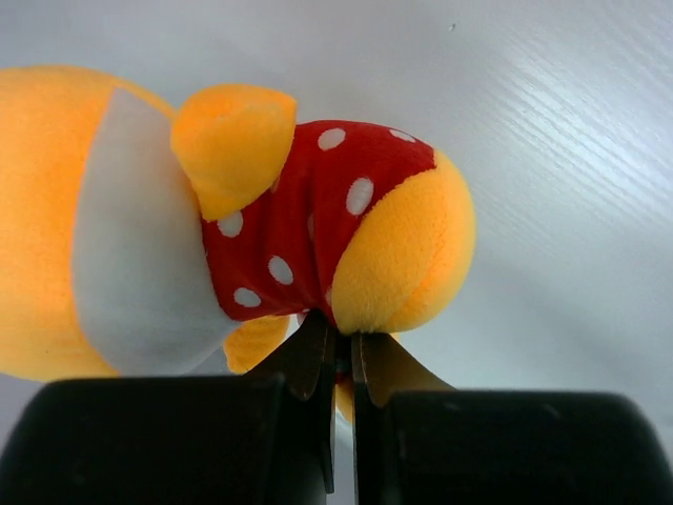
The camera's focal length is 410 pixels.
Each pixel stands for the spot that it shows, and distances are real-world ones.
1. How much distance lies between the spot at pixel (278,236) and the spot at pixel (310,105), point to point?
165 mm
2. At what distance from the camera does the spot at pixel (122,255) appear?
110 mm
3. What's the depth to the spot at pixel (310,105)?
255 mm
